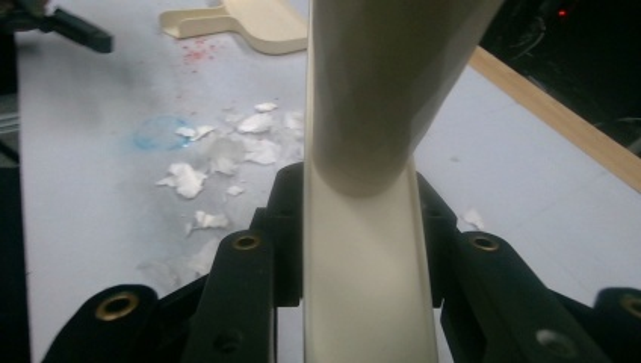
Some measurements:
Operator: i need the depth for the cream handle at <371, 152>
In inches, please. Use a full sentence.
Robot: The camera sees the cream handle at <371, 152> at a depth of 3.0 inches.
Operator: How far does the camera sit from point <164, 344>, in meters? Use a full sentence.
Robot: Point <164, 344> is at a depth of 0.061 meters.
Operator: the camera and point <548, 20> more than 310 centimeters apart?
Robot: no
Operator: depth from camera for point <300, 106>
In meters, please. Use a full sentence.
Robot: Point <300, 106> has a depth from the camera of 0.341 meters.
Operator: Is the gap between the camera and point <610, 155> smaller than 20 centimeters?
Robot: no
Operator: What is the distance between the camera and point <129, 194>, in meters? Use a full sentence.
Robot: The distance between the lens and point <129, 194> is 0.251 meters.
